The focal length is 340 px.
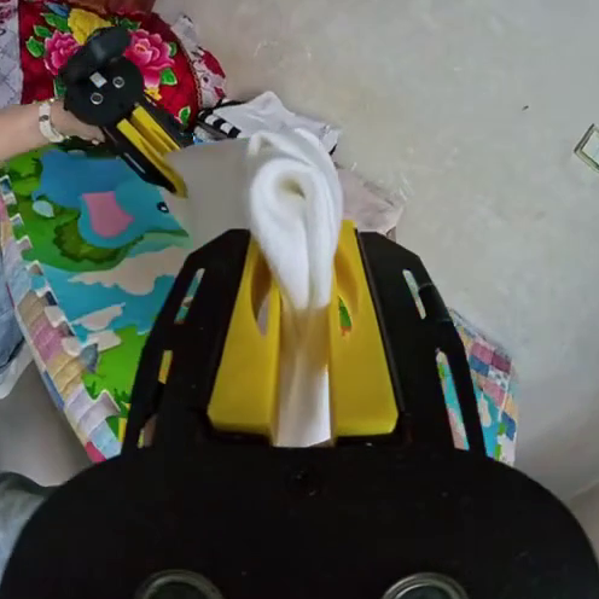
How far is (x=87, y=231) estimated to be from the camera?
34.34 inches

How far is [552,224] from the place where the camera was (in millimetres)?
1168

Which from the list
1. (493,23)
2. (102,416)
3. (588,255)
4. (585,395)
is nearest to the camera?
(102,416)

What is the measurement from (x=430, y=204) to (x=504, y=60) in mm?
697

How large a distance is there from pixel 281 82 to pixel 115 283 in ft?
4.244

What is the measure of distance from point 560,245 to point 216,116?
5.133 feet

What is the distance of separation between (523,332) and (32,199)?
2.035 meters

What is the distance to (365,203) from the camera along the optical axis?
137.9 cm

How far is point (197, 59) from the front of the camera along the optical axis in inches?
55.05

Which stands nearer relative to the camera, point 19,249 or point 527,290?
point 19,249

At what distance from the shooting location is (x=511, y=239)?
1288 mm

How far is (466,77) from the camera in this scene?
1.077 m

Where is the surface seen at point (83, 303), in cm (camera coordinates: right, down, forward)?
(-52.2, 3.1, 74.3)

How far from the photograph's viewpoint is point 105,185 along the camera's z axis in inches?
40.34

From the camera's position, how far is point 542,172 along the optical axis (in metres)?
1.098

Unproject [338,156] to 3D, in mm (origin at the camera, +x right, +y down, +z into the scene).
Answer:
(181, -650, 1457)

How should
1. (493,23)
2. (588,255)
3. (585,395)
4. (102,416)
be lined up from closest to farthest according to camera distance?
1. (102,416)
2. (493,23)
3. (588,255)
4. (585,395)

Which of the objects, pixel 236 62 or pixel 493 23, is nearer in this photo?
pixel 493 23

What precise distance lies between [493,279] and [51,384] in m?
1.635

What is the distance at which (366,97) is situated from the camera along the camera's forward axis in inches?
51.88

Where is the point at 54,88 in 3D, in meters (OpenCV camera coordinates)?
(-0.895, -0.697, 0.871)

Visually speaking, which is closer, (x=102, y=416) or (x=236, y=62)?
(x=102, y=416)

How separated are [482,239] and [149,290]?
4.319ft
